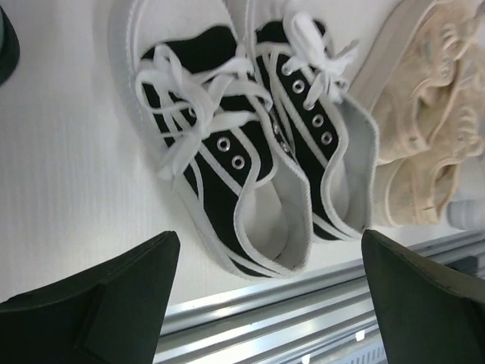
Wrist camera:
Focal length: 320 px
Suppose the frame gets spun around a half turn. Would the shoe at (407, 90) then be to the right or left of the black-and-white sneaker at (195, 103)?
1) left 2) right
1) left
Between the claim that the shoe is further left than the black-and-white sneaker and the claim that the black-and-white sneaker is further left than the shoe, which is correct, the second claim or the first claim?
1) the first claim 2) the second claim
2) the second claim
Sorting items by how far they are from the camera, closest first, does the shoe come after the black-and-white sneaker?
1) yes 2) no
1) yes
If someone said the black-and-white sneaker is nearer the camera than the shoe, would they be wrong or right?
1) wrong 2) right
2) right
